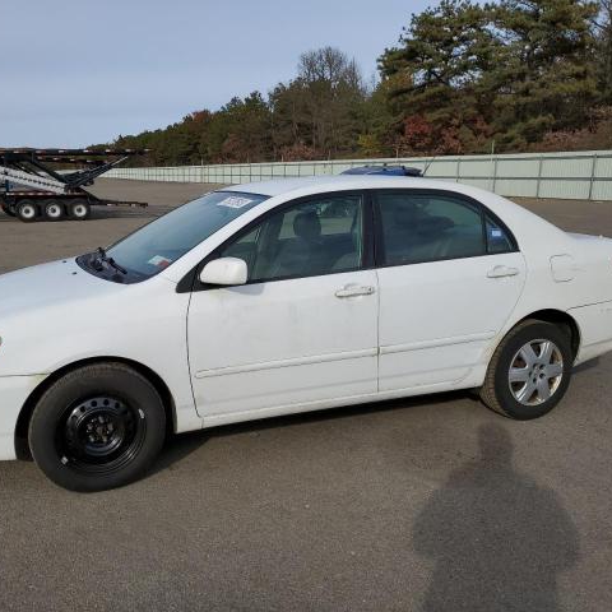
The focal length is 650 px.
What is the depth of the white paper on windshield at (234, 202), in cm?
401.2
